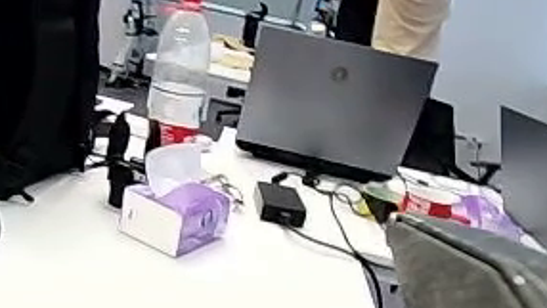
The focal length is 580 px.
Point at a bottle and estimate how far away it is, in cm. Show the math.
Location: (182, 54)
Opposite edges: (155, 64), (207, 69)
Apparent span = √((207 - 155)² + (69 - 64)²) = 52 px
Physical span ≈ 7.3 cm
Distance = focal length × physical span / apparent span = 580 × 7.3 / 52 = 81.4 cm
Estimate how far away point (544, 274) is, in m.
0.068
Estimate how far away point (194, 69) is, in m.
0.815
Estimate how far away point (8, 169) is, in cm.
71.4
